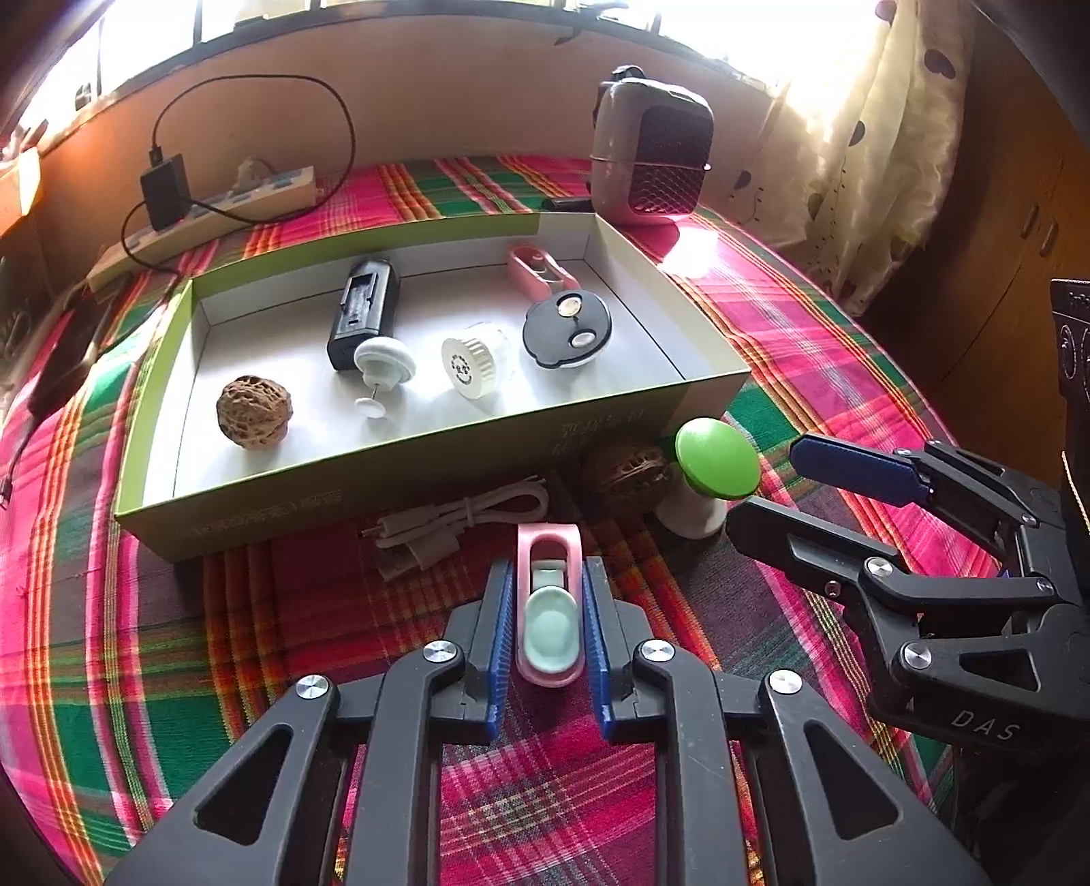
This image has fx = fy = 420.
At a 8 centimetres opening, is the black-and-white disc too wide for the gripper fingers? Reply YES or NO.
NO
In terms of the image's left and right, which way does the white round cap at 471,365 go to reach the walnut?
Left
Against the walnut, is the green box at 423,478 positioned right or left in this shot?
Right
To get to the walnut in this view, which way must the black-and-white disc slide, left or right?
Left
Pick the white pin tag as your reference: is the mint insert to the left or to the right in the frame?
Right
